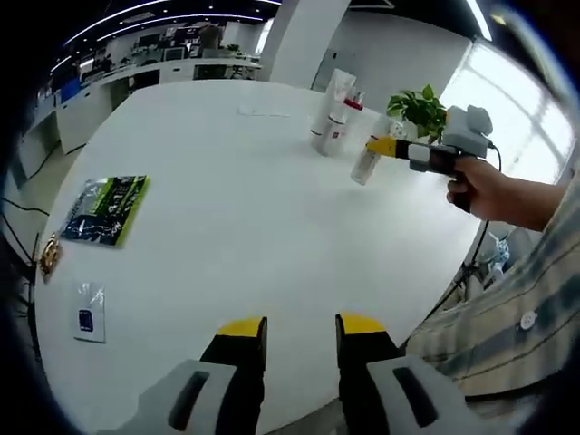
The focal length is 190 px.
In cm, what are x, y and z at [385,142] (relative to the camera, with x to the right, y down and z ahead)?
(12.2, -12.2, 22.9)

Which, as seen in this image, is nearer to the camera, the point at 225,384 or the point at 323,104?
the point at 225,384

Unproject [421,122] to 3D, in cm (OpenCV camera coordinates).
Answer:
(61.5, -53.7, 70.1)

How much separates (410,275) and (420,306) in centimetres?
5.2

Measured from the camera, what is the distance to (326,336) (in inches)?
6.52

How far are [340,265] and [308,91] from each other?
1.092 m

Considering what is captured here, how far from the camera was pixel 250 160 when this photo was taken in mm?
297

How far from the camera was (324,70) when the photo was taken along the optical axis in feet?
8.142

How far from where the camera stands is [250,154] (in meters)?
0.310

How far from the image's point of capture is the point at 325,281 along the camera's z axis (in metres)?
0.205

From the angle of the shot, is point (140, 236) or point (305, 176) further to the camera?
point (305, 176)

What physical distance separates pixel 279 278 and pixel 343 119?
0.319 meters

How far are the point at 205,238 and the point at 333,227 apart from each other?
0.163 meters

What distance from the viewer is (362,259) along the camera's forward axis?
0.240 metres

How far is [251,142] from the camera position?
0.336 metres

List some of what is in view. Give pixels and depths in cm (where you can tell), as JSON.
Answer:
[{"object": "white table", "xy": [227, 208], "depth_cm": 22.4}, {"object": "potted plant", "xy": [418, 109], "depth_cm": 67.3}, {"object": "green packet", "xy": [101, 208]}, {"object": "clear bottle", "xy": [365, 165]}, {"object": "red-collared bottle", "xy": [353, 119], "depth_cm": 34.8}, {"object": "tube", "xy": [332, 91], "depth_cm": 29.7}]

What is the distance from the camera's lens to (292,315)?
0.170 meters

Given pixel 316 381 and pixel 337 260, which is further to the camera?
pixel 337 260
